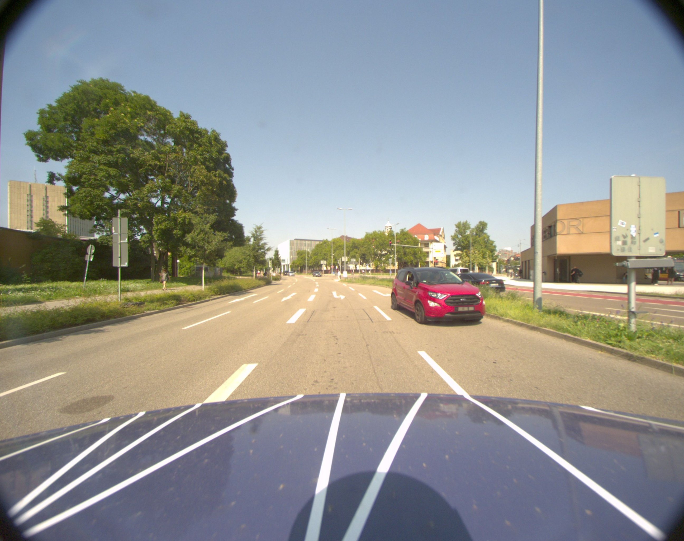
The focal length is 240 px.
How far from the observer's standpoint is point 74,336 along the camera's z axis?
6.82m

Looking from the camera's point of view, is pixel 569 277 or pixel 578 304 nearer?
pixel 578 304

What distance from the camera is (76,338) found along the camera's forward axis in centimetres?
671

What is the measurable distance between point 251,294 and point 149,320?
877 cm

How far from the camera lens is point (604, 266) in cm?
2373

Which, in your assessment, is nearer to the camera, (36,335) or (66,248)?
(36,335)

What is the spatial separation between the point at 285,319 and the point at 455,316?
5.55 metres

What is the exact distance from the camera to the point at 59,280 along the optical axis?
904 inches

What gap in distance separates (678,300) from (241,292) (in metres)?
26.3

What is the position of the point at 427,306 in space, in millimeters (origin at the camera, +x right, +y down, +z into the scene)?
(2289, 919, 6557)

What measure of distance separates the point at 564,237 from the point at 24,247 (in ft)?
160

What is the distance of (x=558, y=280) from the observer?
80.7ft

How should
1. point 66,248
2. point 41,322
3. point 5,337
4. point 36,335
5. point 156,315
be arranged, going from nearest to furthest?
point 5,337 → point 36,335 → point 41,322 → point 156,315 → point 66,248

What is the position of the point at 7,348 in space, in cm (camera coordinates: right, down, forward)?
(-766, 171, 547)

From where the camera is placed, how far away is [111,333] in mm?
7187

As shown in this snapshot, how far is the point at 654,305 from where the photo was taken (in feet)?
34.3

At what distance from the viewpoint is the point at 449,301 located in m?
6.33

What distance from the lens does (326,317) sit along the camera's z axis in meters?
8.72

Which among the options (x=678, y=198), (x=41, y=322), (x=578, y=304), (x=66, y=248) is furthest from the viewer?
(x=66, y=248)

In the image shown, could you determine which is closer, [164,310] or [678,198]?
[164,310]

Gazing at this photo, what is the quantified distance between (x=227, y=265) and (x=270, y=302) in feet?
173

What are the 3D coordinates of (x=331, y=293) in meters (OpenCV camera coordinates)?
(-0.84, 1.50, 17.67)

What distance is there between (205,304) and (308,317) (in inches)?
321
